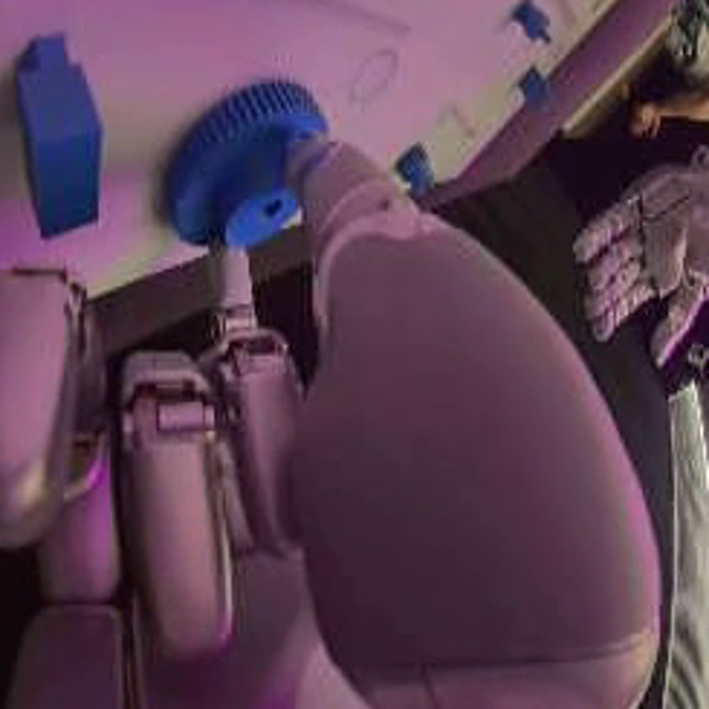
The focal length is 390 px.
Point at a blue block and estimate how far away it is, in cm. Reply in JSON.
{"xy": [59, 134], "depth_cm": 5.0}
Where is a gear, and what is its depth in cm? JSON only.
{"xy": [241, 166], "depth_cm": 11.3}
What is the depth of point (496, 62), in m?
0.206
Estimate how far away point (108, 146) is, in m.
0.089
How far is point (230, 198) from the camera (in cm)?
11.5
